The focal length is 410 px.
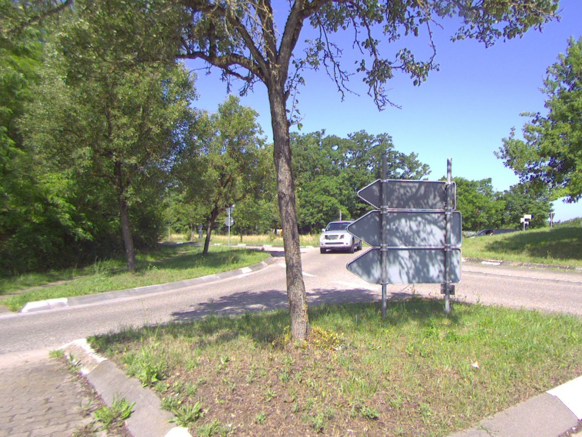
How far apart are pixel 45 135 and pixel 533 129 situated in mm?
16322

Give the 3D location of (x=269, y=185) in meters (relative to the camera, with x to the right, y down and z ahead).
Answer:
(-0.23, -0.33, 4.22)

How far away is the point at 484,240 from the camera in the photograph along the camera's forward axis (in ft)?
65.2

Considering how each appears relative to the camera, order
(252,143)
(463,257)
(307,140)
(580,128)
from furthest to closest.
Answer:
1. (307,140)
2. (252,143)
3. (463,257)
4. (580,128)

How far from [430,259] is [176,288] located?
260 inches

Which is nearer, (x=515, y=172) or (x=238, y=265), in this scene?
(x=238, y=265)

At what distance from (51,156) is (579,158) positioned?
1509cm

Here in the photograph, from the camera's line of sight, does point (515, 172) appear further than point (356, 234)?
Yes

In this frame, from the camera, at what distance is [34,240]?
13.9 m

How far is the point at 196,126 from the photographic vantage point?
12783mm

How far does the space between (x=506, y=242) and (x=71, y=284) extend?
56.9 ft

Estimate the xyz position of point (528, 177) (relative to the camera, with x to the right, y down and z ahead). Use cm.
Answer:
(905, -151, 1540)

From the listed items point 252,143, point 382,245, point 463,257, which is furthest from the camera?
point 252,143

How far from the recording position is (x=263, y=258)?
16994mm

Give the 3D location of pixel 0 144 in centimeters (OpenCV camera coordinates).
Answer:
(-876, -214, 1231)

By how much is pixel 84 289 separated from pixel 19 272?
565 centimetres

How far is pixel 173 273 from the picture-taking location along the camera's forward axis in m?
11.6

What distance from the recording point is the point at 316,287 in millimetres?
9665

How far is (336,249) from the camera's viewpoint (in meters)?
22.5

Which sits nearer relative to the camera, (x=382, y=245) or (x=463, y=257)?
(x=382, y=245)

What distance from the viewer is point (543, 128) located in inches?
548

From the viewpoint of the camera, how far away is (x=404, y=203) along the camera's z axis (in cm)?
583

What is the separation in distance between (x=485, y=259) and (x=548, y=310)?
908 centimetres
